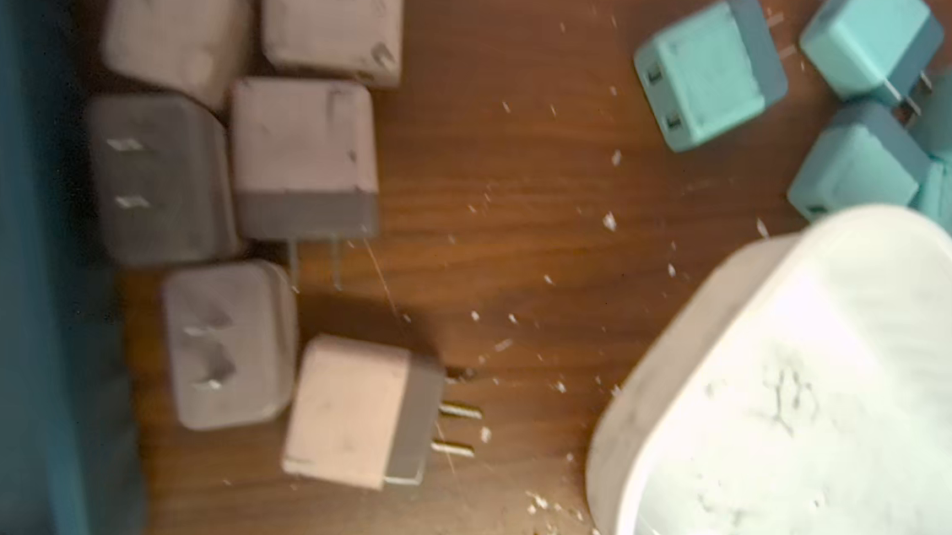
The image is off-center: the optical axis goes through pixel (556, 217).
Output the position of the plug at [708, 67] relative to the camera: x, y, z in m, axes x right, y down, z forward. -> (0.055, -0.061, 0.208)
